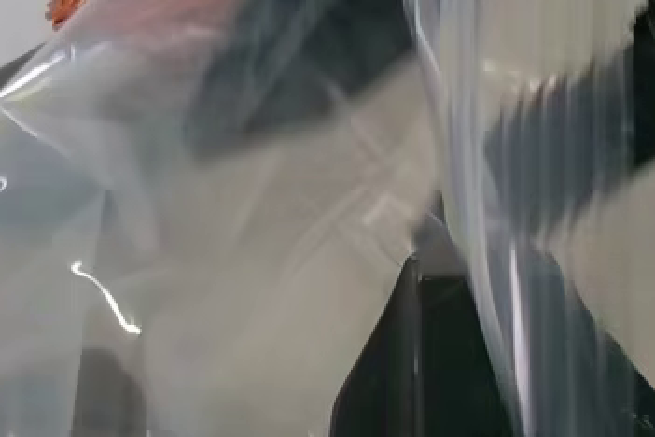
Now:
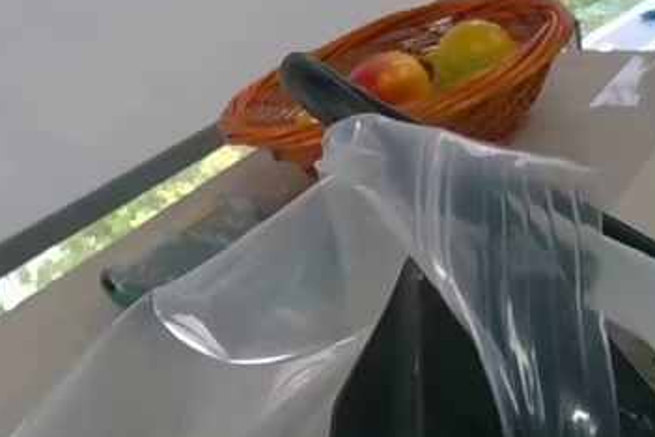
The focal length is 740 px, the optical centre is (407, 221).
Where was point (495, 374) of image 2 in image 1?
moved
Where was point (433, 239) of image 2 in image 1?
moved
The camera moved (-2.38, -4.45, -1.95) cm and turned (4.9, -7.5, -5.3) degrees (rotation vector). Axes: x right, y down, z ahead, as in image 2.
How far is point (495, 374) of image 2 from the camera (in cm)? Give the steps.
Match in image 1: it moved, so can't triangulate
Estimated depth ~ 7.0 cm
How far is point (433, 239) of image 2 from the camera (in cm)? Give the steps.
Match in image 1: it moved, so can't triangulate
Estimated depth ~ 8.0 cm
